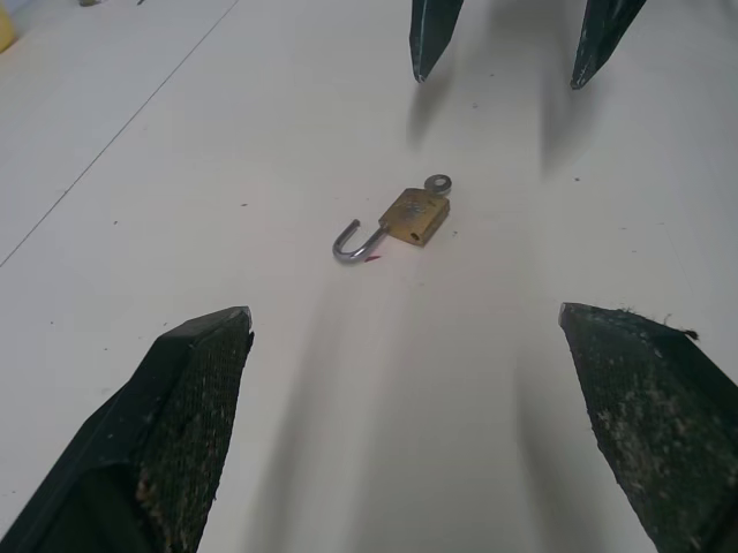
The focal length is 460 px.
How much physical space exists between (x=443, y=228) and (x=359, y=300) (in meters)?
0.048

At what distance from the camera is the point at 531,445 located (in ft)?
0.451

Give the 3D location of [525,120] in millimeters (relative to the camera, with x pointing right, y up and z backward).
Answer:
(77, 79, -223)

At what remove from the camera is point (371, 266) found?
193 millimetres

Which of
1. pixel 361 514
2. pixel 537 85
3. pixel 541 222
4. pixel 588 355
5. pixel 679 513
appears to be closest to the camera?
pixel 679 513

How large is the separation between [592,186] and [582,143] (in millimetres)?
28

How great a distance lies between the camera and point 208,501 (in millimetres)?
75

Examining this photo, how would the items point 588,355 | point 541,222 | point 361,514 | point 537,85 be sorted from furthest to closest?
point 537,85
point 541,222
point 361,514
point 588,355

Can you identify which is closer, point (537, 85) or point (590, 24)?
point (590, 24)

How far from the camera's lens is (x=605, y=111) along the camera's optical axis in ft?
0.700

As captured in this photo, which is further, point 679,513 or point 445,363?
point 445,363

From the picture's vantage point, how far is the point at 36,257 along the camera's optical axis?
0.244 meters

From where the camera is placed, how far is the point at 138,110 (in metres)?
0.319

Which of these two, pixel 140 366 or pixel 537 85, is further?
pixel 537 85

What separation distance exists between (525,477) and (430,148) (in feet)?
0.514

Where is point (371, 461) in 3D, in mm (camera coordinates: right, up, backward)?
(1, -59, -147)

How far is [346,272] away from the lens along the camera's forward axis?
7.67 inches

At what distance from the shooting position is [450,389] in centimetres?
15.5

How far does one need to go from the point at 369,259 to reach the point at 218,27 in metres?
0.305

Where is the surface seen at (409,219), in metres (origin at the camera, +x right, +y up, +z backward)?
(0.017, 0.026, -0.194)

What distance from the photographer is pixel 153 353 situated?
7.2 cm

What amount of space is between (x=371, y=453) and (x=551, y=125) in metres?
0.172

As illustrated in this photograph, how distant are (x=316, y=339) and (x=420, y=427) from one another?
2.12 inches
